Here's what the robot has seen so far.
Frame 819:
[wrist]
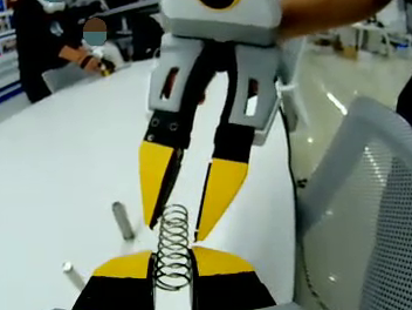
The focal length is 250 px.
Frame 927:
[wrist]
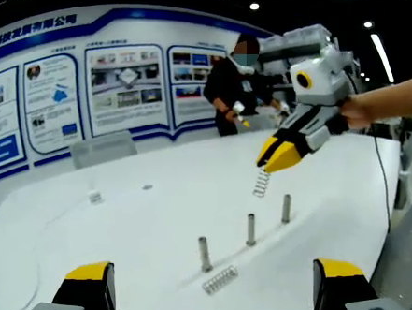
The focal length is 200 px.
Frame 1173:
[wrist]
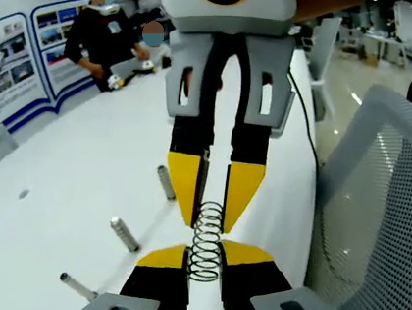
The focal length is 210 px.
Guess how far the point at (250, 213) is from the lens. Around 260 mm.
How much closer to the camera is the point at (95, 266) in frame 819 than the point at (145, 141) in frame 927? 2048 mm.
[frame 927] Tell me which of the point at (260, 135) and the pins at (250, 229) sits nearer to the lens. The pins at (250, 229).
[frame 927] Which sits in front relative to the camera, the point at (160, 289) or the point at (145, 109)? The point at (160, 289).
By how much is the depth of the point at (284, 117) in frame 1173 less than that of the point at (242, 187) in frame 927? 423 mm.
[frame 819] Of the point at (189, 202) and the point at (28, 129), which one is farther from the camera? The point at (28, 129).
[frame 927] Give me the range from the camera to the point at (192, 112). Around 2586 mm.
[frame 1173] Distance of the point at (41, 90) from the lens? Around 1594 mm.
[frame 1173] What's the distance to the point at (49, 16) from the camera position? Around 1389 mm.
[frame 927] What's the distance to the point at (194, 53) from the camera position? Around 2439 mm.
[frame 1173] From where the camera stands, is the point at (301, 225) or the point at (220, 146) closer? The point at (301, 225).
